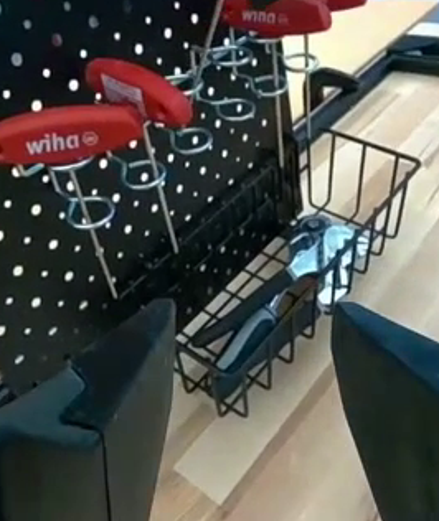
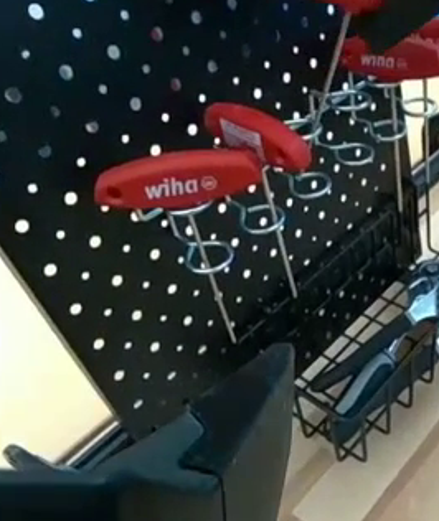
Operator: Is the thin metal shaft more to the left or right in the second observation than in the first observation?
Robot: Right
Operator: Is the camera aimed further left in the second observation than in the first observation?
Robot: Yes
